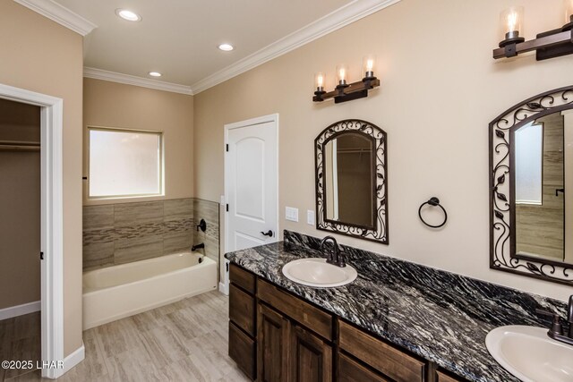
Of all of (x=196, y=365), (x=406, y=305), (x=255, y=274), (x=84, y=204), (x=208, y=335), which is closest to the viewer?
(x=406, y=305)

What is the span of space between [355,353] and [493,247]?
87cm

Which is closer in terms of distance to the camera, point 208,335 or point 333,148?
point 333,148

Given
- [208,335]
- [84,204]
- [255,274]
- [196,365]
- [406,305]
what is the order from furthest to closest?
1. [84,204]
2. [208,335]
3. [196,365]
4. [255,274]
5. [406,305]

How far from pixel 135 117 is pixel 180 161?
2.57 feet

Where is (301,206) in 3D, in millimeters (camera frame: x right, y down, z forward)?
(129, 133, 2521)

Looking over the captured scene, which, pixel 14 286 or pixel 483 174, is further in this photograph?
pixel 14 286

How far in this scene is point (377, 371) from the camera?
126 centimetres

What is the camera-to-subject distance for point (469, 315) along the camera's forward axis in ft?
4.36

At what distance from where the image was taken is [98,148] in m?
3.53

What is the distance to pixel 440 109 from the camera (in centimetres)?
164

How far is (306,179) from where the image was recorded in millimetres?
2461

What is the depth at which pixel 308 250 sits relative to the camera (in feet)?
7.89

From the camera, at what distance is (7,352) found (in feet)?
8.07

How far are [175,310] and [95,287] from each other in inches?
39.7

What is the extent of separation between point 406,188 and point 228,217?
7.35 feet

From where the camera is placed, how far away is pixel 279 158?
2715 mm

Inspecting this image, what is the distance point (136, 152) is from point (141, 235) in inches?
43.6

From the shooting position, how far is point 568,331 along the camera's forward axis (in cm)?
118

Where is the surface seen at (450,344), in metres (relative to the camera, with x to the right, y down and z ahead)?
(0.63, 0.59, 1.10)

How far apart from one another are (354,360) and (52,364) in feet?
7.56

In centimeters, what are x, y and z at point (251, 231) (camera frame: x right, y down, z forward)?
(-39, 44, 314)

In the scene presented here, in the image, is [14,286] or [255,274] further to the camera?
[14,286]
